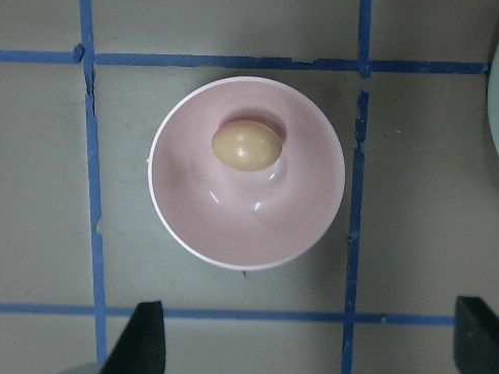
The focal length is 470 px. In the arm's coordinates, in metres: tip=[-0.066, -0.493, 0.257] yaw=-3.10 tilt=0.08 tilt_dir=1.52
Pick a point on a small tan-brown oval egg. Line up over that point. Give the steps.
Small tan-brown oval egg: at (246, 145)
Going straight down, the gripper lands at: (285, 152)
Error right in the picture ≈ -0.033 m
Error up in the picture ≈ 0.012 m
Picture right, in the arm's axes = (cos(yaw), sin(yaw)) = (cos(-3.10), sin(-3.10)) = (-0.999, -0.042)
Picture up, in the arm's axes = (-sin(yaw), cos(yaw)) = (0.042, -0.999)
Move = error right × picture right + error up × picture up = -0.033 × (-0.999, -0.042) + 0.012 × (0.042, -0.999) = (0.033, -0.011) m
Goal = tip + move = (-0.066, -0.493) + (0.033, -0.011) = (-0.033, -0.504) m
Length of the move = √(0.033² + (-0.011)²) = 0.035 m
Lined up before the move (within 0.02 m)? 0.035 ≥ 0.02, so no
